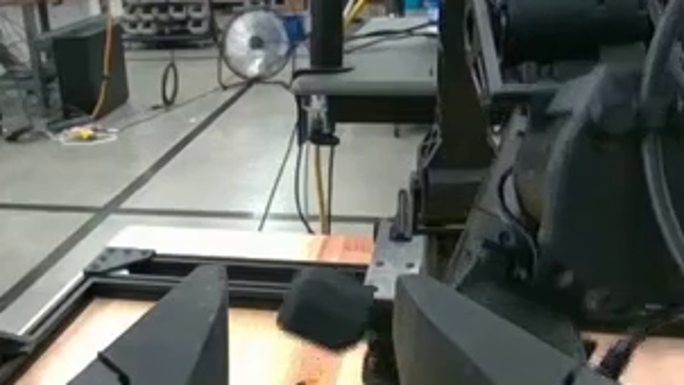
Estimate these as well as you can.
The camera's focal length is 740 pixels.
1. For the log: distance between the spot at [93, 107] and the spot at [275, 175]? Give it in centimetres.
around 136.8 centimetres
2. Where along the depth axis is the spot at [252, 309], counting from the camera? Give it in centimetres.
around 69.3 centimetres
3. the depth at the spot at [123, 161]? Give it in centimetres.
around 343.7 centimetres
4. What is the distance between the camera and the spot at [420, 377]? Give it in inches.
around 3.8 inches
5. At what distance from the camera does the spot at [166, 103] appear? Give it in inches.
around 168.8 inches
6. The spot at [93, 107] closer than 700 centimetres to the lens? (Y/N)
Y
